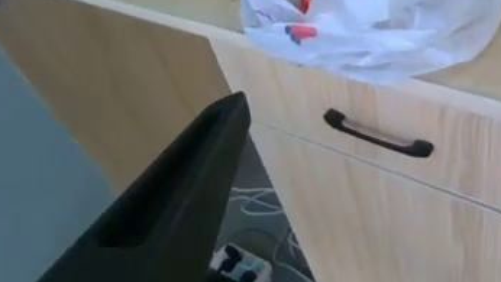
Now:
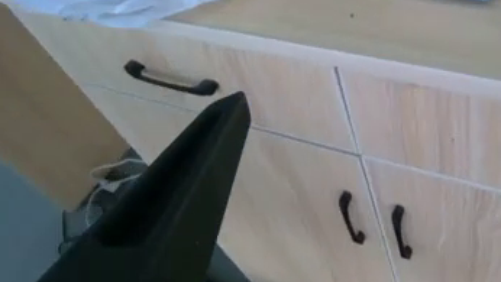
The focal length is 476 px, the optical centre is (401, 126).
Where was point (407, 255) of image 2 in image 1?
out of view
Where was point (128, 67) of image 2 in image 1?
[328, 115]
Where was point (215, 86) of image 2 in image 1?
[430, 148]
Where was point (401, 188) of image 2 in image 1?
out of view
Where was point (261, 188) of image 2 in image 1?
[420, 250]
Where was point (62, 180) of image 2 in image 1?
hidden
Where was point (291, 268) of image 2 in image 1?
out of view
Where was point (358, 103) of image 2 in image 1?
out of view
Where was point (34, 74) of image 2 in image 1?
[146, 90]
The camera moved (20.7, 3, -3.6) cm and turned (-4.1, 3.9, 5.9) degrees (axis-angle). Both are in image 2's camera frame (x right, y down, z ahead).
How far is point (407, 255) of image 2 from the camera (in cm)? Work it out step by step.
In image 1: out of view, so can't triangulate
Depth by eye ≈ 67.0 cm
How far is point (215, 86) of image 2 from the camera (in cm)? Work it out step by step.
In image 1: (430, 148)
Lens distortion: small
Without the rotation = (430, 148) rotated by (4.1, -3.9, -5.9) degrees = (398, 113)
Parallax in x = 398 − 215 = 183 px
Pixels from centre = 398 − 401 = -3 px
Depth = (focal length × move right − pixels from centre × move ahead) ÷ parallax = (476 × 20.7 − (-3) × (-3.6)) ÷ 183 = (9853.2 − 10.8) ÷ 183 = 9842.4 ÷ 183 = 53.8 cm
